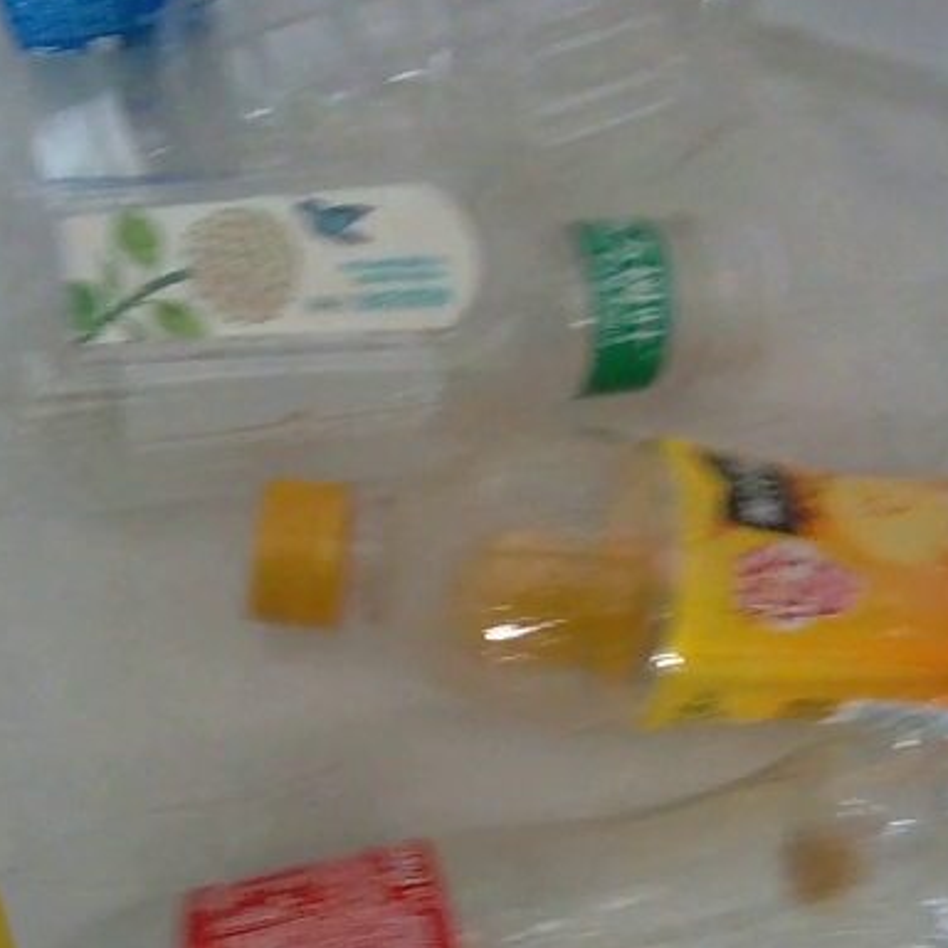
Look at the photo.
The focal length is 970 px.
Operator: If the frame were rotated by two half-turns, where would the orange juice bottle @ column 897, row 598 sit relative to the loose-looking orange cap @ column 302, row 551, right or left?
Robot: right
Operator: From this camera angle, which side of the orange juice bottle @ column 897, row 598 should you search to find the loose-looking orange cap @ column 302, row 551: left or right?
Robot: left
